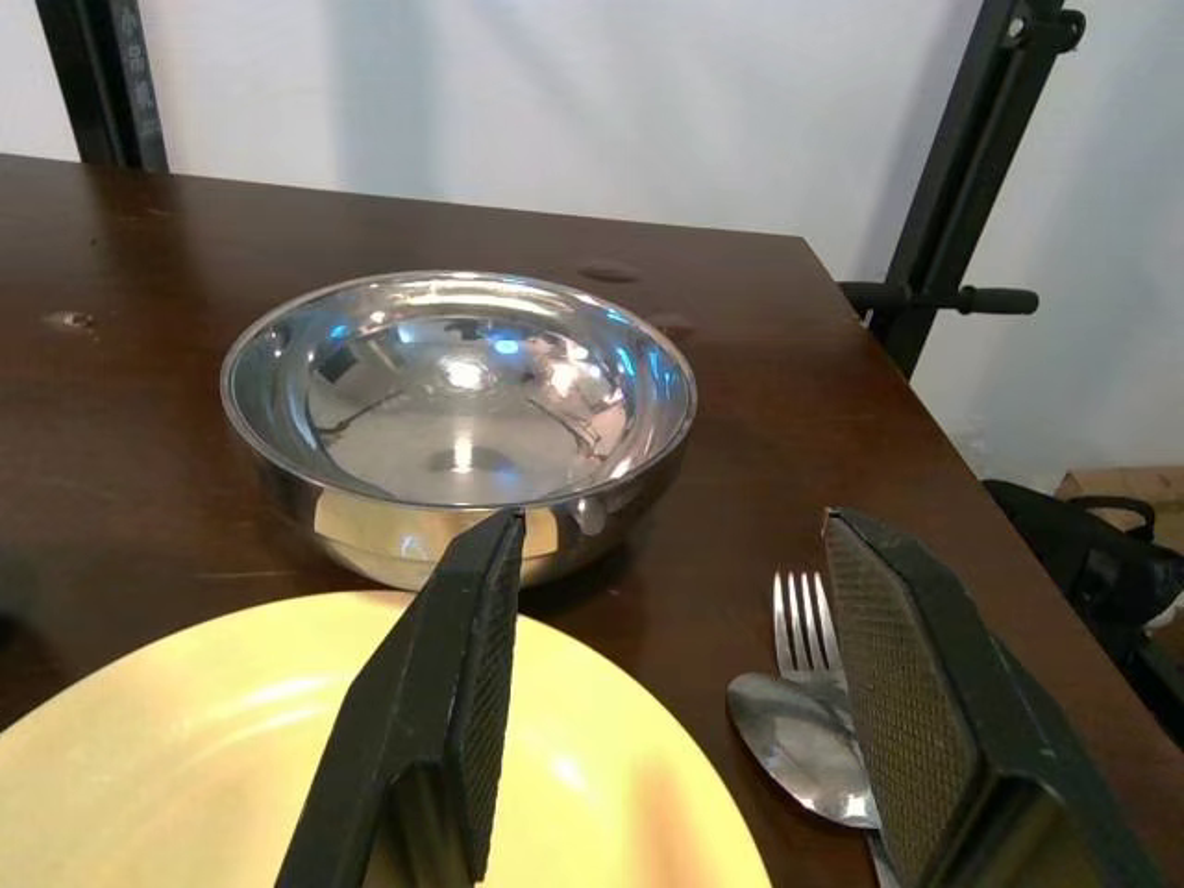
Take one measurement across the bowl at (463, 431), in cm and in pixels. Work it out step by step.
Actual span ≈ 13.9 cm
Edges: (235, 431), (687, 431)
Span in the image = 687 − 235 = 452 px
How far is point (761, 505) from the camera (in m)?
0.32
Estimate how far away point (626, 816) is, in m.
0.19
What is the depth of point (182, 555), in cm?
26.2
